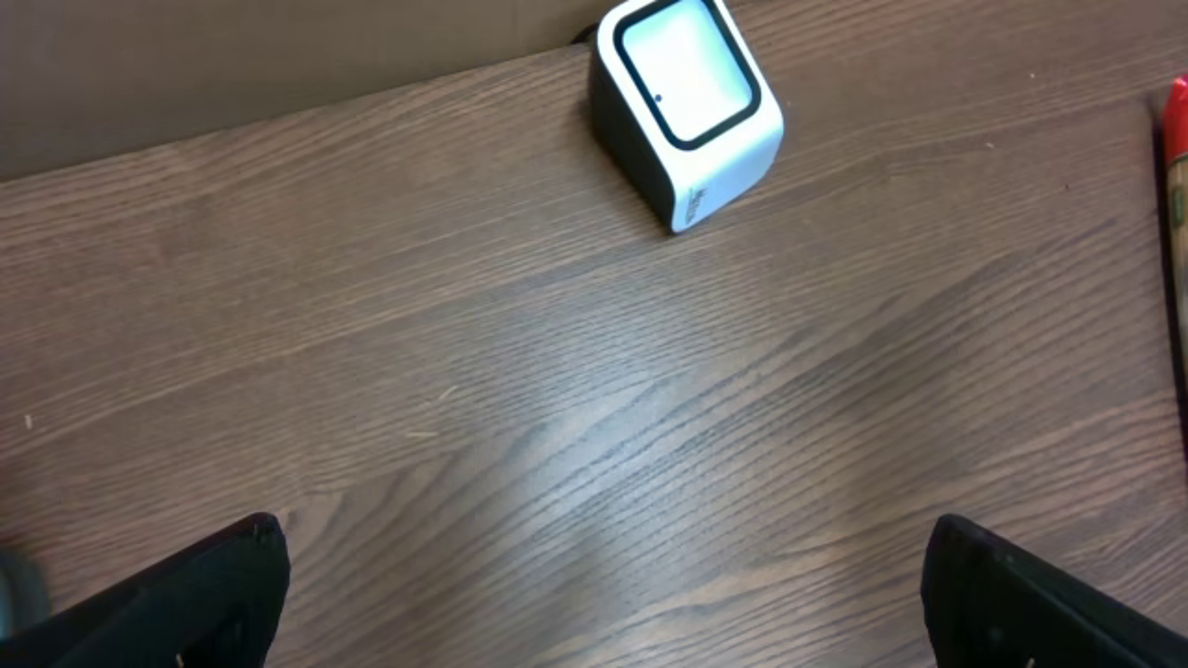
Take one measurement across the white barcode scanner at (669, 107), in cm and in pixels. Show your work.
True size ≈ 10.5 cm
Endpoints: (605, 143), (752, 61)
Size in the image = √((752 - 605)² + (143 - 61)²) = 168 px
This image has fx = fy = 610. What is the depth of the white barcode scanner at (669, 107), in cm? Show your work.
Distance from the camera = focal length × true size / size in the image = 610 × 10.5 / 168 = 38.1 cm
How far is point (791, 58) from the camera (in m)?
0.460
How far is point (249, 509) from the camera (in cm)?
33.6
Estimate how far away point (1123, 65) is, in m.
0.489
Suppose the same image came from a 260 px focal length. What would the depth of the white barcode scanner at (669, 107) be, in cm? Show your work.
Distance from the camera = focal length × true size / size in the image = 260 × 10.5 / 168 = 16.2 cm
